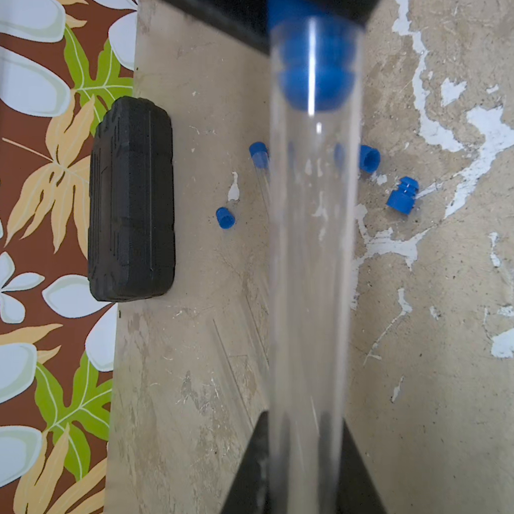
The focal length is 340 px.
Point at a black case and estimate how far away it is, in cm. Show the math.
Pixel: (132, 170)
Edge pixels: (131, 98), (131, 299)
Span in the image = 299 - 98 = 201 px
True span: about 24.0 cm
Distance from the camera = focal length * true span / span in the image = 340 * 24.0 / 201 = 40.6 cm
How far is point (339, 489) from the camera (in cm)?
6.6
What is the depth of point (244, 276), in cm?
33.8
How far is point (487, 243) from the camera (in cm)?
18.9
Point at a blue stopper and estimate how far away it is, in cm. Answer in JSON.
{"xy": [403, 195], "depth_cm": 21.3}
